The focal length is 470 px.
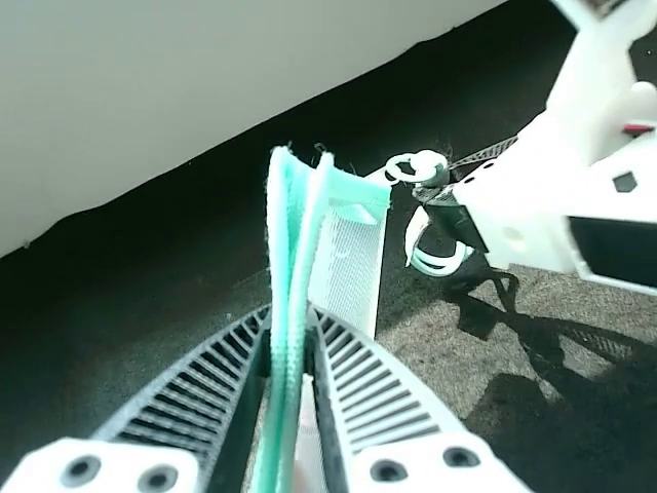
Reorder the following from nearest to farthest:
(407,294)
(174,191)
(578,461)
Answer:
(578,461)
(407,294)
(174,191)

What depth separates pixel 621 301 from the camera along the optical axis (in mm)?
301

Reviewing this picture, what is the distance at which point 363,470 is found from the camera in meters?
0.072

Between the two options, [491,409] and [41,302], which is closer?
[491,409]

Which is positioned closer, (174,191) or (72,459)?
(72,459)

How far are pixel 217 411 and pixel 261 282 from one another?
0.264m

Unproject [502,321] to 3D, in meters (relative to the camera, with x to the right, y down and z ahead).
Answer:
(0.121, 0.053, 0.307)

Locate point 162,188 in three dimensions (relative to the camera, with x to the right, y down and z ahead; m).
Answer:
(-0.141, -0.048, 0.427)

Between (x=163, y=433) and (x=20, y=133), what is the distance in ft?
1.196

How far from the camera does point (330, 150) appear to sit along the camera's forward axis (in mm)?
415

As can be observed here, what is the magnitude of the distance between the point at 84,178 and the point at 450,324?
0.332 meters

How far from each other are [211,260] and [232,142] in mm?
131

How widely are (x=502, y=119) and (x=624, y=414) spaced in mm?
244

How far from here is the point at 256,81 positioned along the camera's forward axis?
1.389 ft

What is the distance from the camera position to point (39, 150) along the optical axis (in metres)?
0.381

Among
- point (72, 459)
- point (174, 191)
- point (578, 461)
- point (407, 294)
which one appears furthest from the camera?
point (174, 191)

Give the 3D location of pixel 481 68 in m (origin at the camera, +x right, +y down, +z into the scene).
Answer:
(0.154, -0.162, 0.439)

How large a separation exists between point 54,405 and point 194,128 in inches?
9.78

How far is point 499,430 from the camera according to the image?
273mm

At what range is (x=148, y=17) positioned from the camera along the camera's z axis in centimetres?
34.0

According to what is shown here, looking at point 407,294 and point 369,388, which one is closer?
point 369,388

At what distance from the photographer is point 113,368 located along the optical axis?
335 mm

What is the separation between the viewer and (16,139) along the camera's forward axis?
0.366 meters
